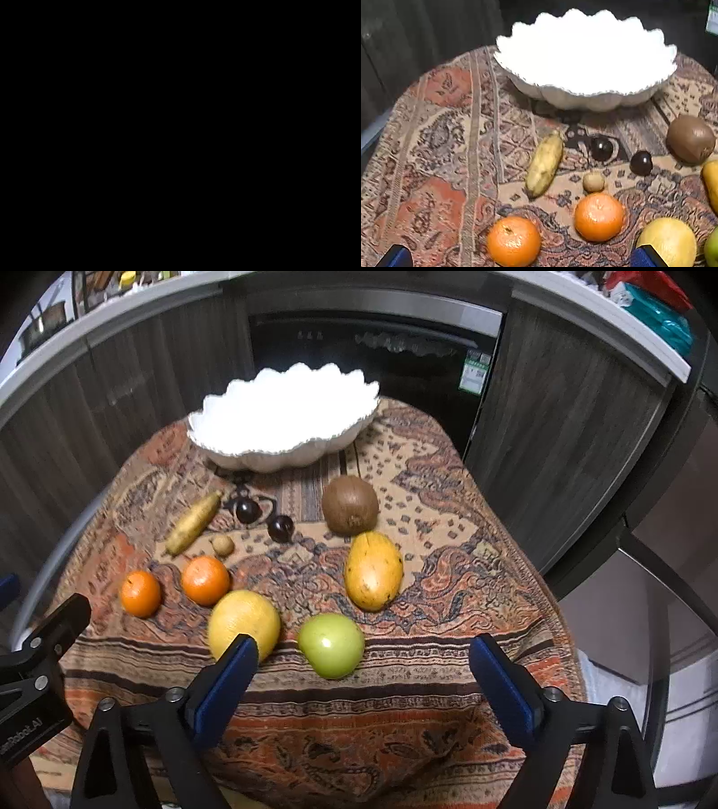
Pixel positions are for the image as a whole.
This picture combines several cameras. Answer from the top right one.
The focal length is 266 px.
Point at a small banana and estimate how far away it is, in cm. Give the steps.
Location: (545, 164)
Endpoints: (531, 158), (557, 169)
Size in the image = sqrt((557 - 531)^2 + (169 - 158)^2) = 28 px
True size ≈ 3.1 cm
Distance = focal length * true size / size in the image = 266 * 3.1 / 28 = 29.4 cm
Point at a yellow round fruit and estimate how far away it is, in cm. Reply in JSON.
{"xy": [672, 243], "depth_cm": 17.8}
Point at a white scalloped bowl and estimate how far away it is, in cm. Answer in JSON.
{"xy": [585, 59], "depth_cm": 44.0}
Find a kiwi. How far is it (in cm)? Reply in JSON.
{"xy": [690, 138], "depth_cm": 25.6}
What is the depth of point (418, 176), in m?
0.33
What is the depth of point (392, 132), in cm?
39.6
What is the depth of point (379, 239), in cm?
27.3
